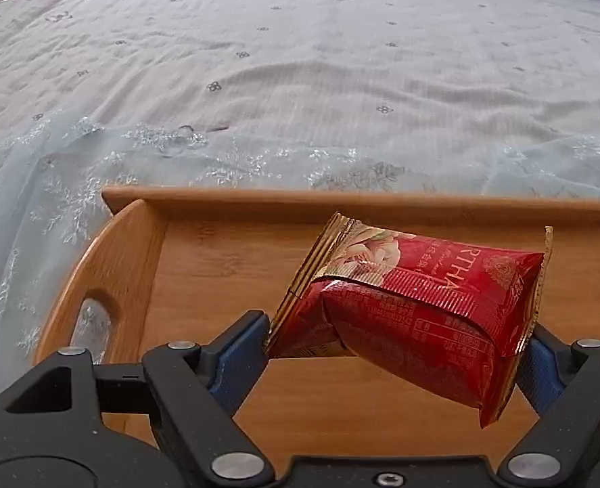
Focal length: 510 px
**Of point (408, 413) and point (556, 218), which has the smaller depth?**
point (408, 413)

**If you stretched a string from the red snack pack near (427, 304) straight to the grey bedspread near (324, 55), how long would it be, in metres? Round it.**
0.42

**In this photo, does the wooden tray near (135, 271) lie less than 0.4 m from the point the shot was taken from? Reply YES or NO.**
YES

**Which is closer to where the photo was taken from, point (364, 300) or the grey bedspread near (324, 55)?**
point (364, 300)

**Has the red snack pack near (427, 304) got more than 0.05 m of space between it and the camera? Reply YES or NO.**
YES

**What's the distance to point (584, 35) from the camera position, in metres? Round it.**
0.66

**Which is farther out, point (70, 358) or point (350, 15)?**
point (350, 15)

